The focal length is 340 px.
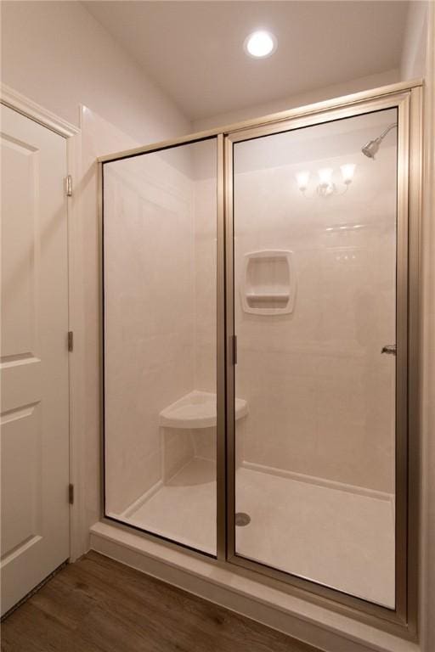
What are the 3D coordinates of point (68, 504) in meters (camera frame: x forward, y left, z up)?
(1.67, 0.74, -0.88)

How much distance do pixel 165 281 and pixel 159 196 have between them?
0.55 meters

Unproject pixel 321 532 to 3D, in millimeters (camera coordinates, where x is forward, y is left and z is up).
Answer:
(1834, -564, -1121)

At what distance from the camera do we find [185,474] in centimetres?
228

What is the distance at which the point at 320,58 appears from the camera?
205 cm

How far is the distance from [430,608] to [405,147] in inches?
62.1

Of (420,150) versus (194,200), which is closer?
(420,150)

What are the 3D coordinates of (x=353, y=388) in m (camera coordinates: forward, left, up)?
(2.15, -0.86, -0.40)

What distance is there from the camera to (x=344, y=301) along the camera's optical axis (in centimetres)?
216

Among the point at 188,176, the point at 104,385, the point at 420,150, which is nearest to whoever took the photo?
the point at 420,150

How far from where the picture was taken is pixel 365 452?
216cm

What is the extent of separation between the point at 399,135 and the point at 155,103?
1.71 m

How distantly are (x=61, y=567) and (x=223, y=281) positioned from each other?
158cm

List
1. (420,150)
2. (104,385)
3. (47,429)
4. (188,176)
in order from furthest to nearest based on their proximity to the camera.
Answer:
1. (188,176)
2. (104,385)
3. (47,429)
4. (420,150)

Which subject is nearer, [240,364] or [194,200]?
[240,364]

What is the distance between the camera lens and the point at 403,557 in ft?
4.16

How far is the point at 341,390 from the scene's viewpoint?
7.15 feet

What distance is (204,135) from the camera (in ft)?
5.03

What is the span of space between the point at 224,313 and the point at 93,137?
117 cm

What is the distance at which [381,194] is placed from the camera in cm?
190

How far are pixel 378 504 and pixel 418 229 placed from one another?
1.67 m

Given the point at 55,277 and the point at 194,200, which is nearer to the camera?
the point at 55,277

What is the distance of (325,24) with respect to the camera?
1805 millimetres
